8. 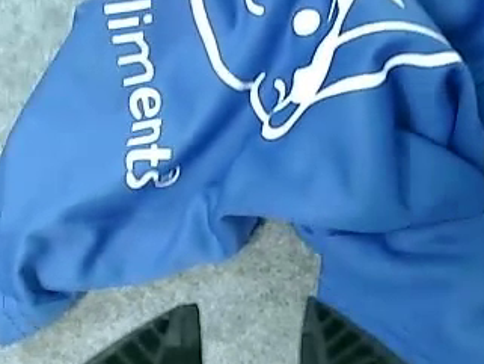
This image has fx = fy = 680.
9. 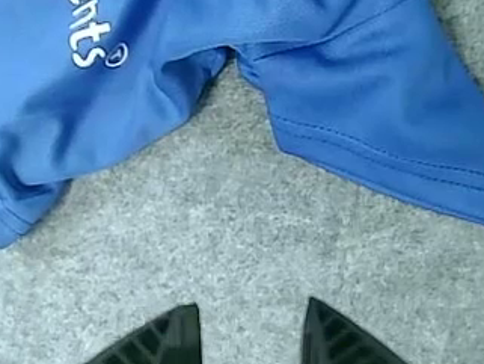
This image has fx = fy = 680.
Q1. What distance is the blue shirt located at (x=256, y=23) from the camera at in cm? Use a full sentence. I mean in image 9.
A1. Looking through the camera, the blue shirt located at (x=256, y=23) is about 23.9 cm away.

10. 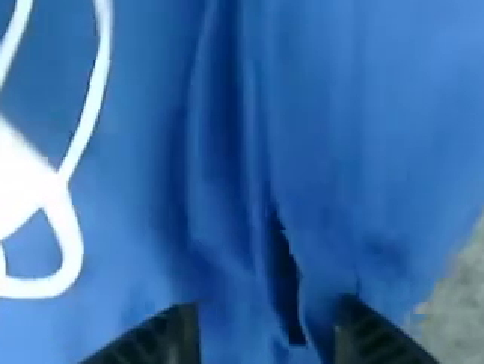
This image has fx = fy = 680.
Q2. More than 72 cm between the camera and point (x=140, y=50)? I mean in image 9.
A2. no

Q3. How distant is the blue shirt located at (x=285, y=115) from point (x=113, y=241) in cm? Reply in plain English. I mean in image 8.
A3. Straight-line distance, point (x=113, y=241) to the blue shirt located at (x=285, y=115): 9.3 cm.

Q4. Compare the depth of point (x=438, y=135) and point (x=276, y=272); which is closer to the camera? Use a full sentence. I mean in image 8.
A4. Depth-wise, of point (x=438, y=135) and point (x=276, y=272), the nearer is point (x=438, y=135).

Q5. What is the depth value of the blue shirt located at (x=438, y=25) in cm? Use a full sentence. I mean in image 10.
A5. From where the picture was taken, the blue shirt located at (x=438, y=25) is about 12.5 cm away.

